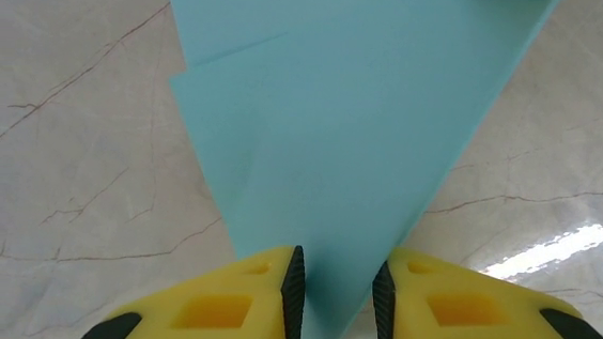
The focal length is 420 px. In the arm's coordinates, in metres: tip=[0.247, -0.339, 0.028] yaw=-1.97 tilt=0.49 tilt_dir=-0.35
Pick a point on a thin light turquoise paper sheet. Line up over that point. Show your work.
Thin light turquoise paper sheet: at (329, 129)
Going straight down, the gripper lands at: (338, 256)
Offset right in the image ≈ -0.002 m
Offset up in the image ≈ 0.031 m
Image right, in the arm's axes = (cos(yaw), sin(yaw)) = (cos(-1.97), sin(-1.97)) = (-0.389, -0.921)
Image up, in the arm's axes = (-sin(yaw), cos(yaw)) = (0.921, -0.389)
Move = offset right × image right + offset up × image up = -0.002 × (-0.389, -0.921) + 0.031 × (0.921, -0.389) = (0.029, -0.010) m
Goal = tip + move = (0.247, -0.339) + (0.029, -0.010) = (0.276, -0.349) m
Length of the move = √(0.029² + (-0.010)²) = 0.031 m
Lined up already (within 0.02 m)? 0.031 ≥ 0.02, so no
